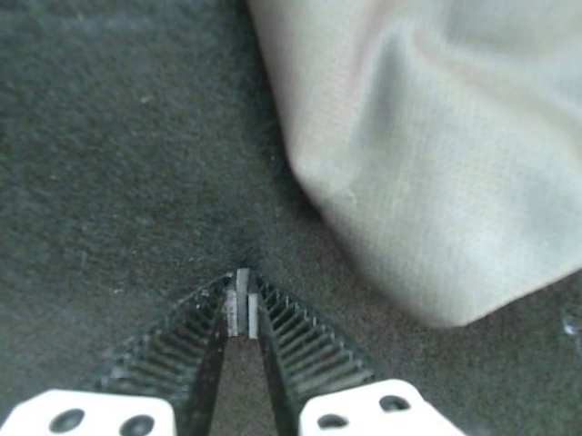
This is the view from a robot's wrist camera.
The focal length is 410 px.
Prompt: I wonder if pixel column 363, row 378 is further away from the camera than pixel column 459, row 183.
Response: No

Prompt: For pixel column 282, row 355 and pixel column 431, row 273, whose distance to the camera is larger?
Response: Pixel column 431, row 273

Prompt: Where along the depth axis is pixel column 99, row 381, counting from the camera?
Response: 8.0 cm

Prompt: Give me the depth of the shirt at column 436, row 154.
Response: 13.1 cm

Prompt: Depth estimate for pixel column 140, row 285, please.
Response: 16.1 cm

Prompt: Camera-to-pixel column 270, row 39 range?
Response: 13.2 cm

